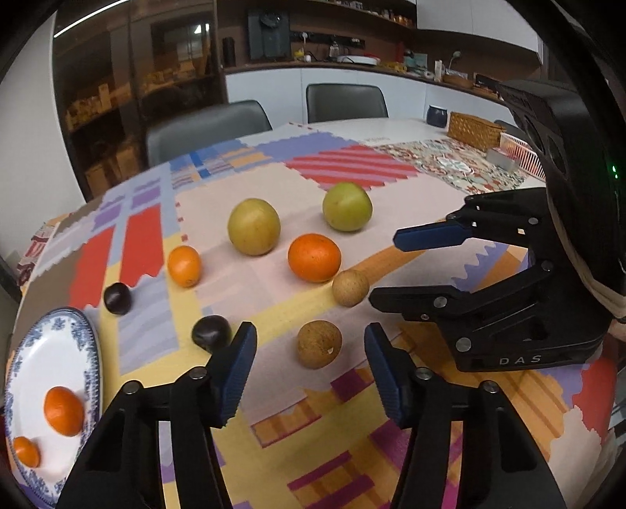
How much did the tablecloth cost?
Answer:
I can't tell from the photo.
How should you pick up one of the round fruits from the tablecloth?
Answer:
Close your gripper gently around its middle so it isn't bruised and doesn't roll away.
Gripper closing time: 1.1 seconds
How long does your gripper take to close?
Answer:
1.1 seconds
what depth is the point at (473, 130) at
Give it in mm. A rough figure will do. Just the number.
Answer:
537
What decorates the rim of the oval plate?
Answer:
A blue floral pattern
